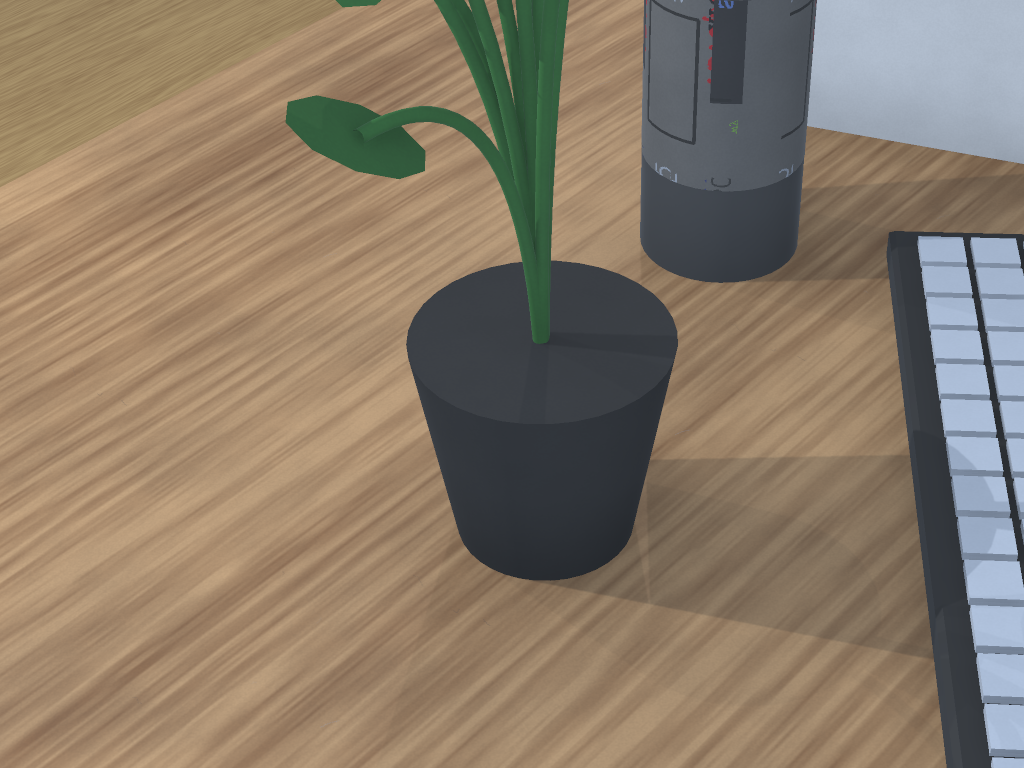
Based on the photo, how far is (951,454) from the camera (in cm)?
61.0

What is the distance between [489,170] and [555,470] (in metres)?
0.252

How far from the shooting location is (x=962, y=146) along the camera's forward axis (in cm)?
78.0

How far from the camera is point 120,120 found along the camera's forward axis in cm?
222.4

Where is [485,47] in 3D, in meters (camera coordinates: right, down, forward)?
(-0.007, -0.088, 0.504)

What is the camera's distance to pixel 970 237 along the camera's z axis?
0.710 meters

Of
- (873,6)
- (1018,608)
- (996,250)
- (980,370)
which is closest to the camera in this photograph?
(1018,608)

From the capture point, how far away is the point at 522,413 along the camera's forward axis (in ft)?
1.787

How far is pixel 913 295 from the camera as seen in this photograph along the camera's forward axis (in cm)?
68.3

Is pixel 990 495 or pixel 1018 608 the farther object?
pixel 990 495

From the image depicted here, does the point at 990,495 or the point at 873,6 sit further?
the point at 873,6

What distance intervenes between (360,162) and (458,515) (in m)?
0.166

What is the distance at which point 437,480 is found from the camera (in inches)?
24.92

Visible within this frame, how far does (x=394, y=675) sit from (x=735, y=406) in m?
0.164

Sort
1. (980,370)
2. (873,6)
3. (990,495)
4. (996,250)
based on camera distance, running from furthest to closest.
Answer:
(873,6)
(996,250)
(980,370)
(990,495)

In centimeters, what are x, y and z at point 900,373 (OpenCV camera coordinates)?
(13.4, -0.4, 66.7)

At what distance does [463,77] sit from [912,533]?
1.082 feet

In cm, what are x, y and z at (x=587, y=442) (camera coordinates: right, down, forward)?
(2.1, 1.7, 55.0)

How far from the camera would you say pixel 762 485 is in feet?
2.057

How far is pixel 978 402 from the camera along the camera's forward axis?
63.0cm

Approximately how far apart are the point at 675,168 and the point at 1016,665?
234 mm

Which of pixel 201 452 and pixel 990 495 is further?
pixel 201 452

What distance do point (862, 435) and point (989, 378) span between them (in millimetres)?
46
